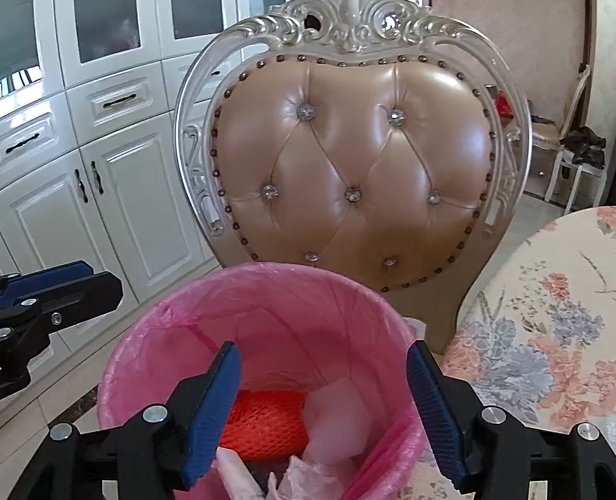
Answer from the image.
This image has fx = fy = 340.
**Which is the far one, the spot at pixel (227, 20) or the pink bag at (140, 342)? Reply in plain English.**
The spot at pixel (227, 20), I'd say.

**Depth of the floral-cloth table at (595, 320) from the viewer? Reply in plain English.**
The camera is 10.2 inches from the floral-cloth table at (595, 320).

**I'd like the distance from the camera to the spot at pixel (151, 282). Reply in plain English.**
The spot at pixel (151, 282) sits about 53.4 inches away.

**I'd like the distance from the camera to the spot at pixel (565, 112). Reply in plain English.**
Depth: 77.5 inches.

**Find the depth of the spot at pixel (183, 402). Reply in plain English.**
About 3.2 inches from the camera.

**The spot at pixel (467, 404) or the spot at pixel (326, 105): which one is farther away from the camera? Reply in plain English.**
The spot at pixel (326, 105) is more distant.

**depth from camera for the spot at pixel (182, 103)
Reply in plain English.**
17.6 inches.

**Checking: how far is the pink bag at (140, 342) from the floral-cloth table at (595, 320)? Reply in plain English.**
It's about 17.6 inches.

